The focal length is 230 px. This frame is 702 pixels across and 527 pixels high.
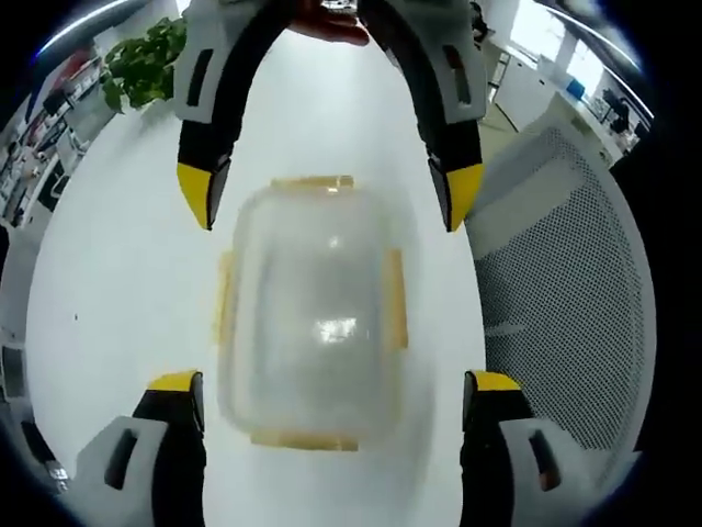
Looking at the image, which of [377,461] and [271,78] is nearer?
[377,461]

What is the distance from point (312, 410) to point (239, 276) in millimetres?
144

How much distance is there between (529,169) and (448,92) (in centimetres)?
18.9

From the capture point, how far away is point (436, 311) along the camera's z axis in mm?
201

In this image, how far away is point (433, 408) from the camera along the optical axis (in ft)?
0.548

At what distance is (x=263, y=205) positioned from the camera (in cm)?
24.5

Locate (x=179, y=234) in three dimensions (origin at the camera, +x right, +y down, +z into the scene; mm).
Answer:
(-209, -39, 235)

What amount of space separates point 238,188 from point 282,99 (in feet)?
0.755

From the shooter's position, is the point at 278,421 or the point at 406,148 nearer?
the point at 278,421

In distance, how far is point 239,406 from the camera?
168 mm

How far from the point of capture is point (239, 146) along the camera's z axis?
289mm

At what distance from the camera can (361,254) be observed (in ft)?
0.729

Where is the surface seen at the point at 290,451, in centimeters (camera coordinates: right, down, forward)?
(-5.0, 16.5, 15.3)

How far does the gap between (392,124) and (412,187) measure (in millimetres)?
132

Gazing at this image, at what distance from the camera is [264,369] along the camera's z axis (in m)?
0.182

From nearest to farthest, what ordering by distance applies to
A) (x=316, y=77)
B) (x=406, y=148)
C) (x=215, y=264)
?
1. (x=215, y=264)
2. (x=406, y=148)
3. (x=316, y=77)

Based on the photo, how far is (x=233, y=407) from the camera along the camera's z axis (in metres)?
0.167
